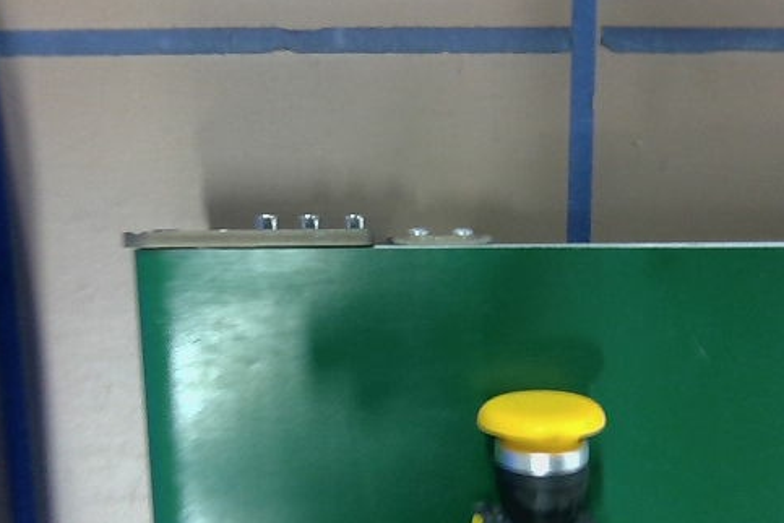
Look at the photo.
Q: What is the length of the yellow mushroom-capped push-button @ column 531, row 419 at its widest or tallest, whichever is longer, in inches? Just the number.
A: 1.7
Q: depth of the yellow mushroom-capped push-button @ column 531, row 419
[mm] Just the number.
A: 255
